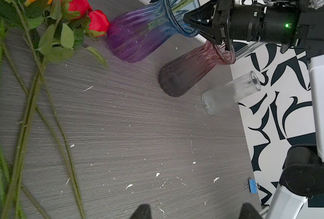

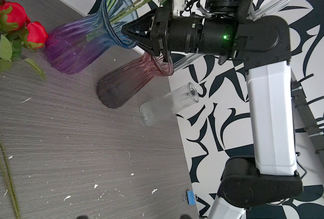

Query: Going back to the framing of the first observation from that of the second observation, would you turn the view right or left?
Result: Left.
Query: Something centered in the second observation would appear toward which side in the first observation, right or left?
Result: Right.
